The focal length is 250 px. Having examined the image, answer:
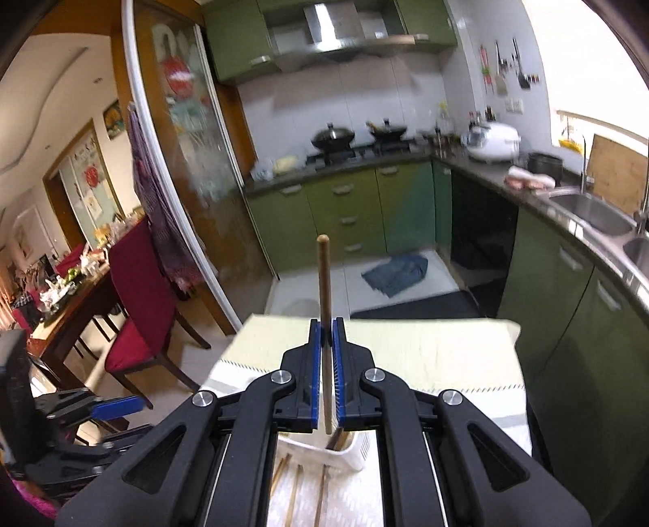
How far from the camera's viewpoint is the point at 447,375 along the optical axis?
0.358m

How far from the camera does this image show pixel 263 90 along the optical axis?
1.622m

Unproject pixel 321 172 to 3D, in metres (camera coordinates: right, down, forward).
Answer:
(-0.003, -0.608, 1.507)

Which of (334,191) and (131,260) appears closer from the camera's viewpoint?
(131,260)

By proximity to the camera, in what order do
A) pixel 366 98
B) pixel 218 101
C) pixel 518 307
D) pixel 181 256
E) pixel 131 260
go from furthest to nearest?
pixel 366 98, pixel 218 101, pixel 181 256, pixel 131 260, pixel 518 307

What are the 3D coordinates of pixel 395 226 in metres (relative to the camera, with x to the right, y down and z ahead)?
(0.528, -0.301, 1.722)

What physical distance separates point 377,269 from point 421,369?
148.3cm

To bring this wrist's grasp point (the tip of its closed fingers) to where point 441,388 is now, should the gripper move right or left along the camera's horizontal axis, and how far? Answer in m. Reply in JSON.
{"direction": "right", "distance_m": 0.196}

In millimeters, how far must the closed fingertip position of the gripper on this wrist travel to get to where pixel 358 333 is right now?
383

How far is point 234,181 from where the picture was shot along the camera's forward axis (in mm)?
1522

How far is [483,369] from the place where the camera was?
0.339 meters

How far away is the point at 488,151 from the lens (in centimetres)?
97.8

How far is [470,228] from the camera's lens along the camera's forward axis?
1.148 m

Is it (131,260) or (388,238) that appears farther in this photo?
(388,238)

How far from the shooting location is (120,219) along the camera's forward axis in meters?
2.221

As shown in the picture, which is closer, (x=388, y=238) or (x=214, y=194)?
(x=214, y=194)

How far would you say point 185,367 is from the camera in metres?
1.420

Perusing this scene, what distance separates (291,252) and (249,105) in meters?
1.302

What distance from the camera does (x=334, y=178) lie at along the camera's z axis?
1527 millimetres

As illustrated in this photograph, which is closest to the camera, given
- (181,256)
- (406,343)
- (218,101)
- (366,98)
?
(406,343)

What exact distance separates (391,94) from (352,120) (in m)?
0.416

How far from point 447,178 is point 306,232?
3.343 feet

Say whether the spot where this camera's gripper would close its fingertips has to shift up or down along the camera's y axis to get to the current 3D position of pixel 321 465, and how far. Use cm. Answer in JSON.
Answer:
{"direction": "down", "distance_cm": 25.6}

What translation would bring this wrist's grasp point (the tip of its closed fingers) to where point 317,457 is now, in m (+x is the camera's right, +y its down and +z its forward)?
(-0.006, 0.185, 0.101)

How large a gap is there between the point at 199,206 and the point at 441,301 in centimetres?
146.2

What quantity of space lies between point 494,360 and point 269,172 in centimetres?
175.8

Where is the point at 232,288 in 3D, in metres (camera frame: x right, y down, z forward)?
(-0.481, 0.111, 1.285)
